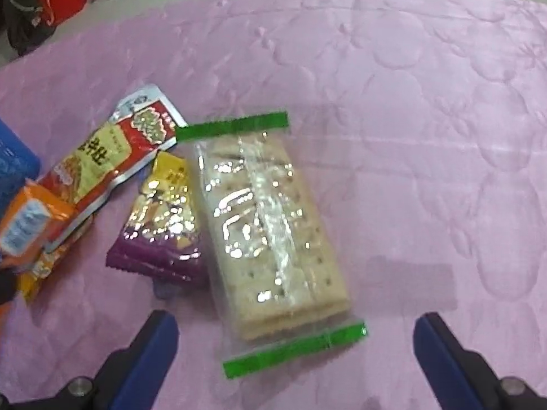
Operator: How far does the camera sit from the pink quilted tablecloth at (x=519, y=177) (metres)? Return JSON.
Robot: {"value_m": 0.169}
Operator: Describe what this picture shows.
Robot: A clear packet of crackers with green ends lies on a pink quilted cloth beside several colorful snack packets, with two dark gripper fingers at the bottom edge.
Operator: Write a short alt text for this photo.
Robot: Packaged snacks on a pink quilted cloth, seen from above a gripper.
Operator: Quick one: is the cracker pack at (x=265, y=234) under 0.03 m wide? Return JSON.
Robot: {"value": false}
Operator: How far apart are the pink quilted tablecloth at (x=519, y=177) and the cracker pack at (x=265, y=234) in real space, point to point (metres)? Return JSON.
Robot: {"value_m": 0.147}
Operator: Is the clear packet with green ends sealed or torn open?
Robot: It looks sealed at both ends.
